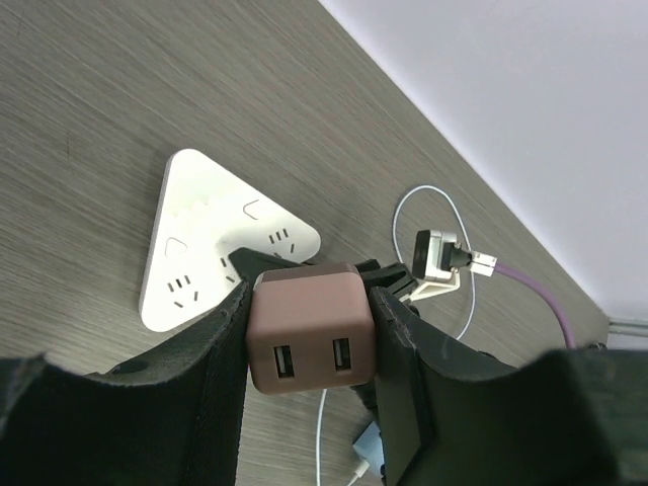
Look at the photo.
Give me the signed offset of the white socket from the camera along each of the axes x right, y down, z forward, in inches.
Answer:
(-4.0, -0.3, 11.6)
Give the brown plug's coordinates in the camera frame, in inches, with axes x right, y down, z forward.
Answer:
(-0.2, 1.2, 4.6)
